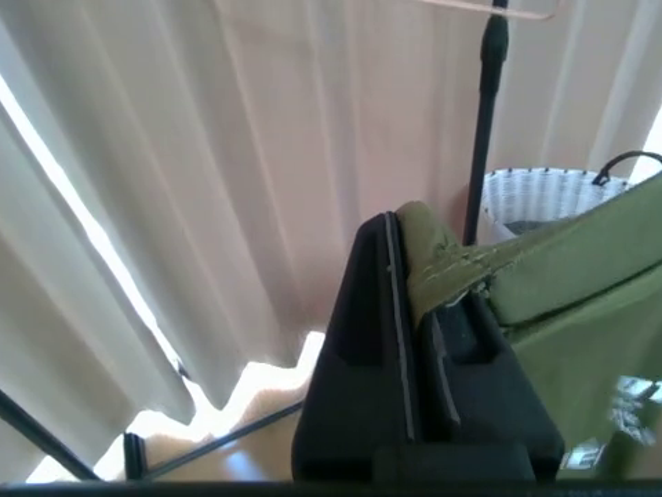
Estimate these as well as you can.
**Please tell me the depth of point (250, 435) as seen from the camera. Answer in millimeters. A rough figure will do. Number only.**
1033

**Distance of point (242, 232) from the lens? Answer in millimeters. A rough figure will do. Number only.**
787

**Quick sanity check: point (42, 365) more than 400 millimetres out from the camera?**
yes

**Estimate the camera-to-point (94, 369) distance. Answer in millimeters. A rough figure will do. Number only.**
902

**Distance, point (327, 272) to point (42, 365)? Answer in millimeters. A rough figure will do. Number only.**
535

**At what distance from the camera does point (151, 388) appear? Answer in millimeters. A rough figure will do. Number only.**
949

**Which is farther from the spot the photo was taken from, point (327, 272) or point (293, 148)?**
point (327, 272)

